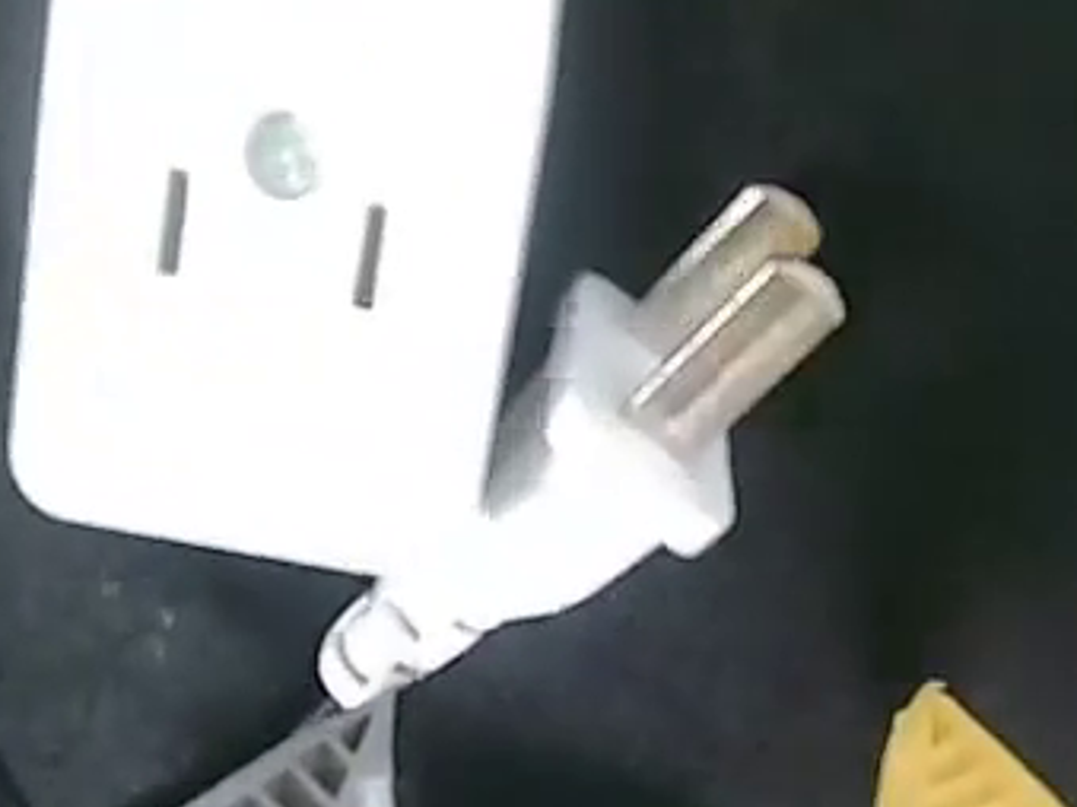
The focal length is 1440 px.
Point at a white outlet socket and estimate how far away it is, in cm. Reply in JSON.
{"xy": [293, 182], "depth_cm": 8.5}
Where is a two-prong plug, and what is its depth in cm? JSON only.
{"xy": [627, 449], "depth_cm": 9.6}
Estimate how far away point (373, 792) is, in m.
0.11
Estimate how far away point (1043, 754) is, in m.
0.13
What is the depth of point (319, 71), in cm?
8.4
